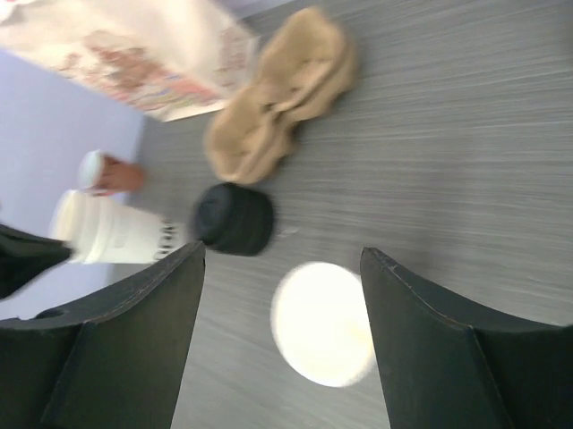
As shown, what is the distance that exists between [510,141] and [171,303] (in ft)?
1.03

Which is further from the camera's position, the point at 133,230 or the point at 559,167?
the point at 133,230

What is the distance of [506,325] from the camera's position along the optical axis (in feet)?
0.22

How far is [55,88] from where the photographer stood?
0.65 metres

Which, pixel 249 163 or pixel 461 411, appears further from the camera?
pixel 249 163

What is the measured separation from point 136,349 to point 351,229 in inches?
12.37

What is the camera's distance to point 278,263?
17.05 inches

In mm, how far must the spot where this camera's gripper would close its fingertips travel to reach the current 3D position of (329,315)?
161

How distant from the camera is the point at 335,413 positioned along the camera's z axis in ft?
1.17

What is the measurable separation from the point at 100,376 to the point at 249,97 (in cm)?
40.4

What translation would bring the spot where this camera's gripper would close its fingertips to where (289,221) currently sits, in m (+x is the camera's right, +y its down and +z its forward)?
(0.005, -0.009, 0.285)

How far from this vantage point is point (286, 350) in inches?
10.85

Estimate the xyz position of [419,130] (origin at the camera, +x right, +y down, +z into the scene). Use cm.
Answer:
(13.3, -8.4, 35.2)

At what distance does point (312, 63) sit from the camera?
405 mm

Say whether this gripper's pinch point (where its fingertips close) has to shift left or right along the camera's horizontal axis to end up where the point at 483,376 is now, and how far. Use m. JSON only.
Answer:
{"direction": "right", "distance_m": 0.035}

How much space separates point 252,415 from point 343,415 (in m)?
0.12

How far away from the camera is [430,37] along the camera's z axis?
36.1 cm

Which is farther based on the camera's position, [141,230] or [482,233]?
[141,230]

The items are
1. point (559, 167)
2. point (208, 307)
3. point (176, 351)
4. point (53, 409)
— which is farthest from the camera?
point (208, 307)

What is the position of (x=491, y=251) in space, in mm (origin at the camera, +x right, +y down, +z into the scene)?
(173, 32, 296)

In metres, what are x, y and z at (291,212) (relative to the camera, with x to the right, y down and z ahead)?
(0.004, -0.002, 0.434)

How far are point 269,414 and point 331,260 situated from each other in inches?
7.68

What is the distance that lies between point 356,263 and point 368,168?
4.05 inches

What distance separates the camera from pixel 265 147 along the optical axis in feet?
1.31

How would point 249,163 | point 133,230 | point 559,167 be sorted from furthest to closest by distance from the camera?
point 133,230 → point 249,163 → point 559,167

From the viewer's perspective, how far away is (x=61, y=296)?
2.276 feet

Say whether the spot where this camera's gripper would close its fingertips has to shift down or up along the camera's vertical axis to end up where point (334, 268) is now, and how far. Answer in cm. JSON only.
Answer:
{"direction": "down", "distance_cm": 2.3}
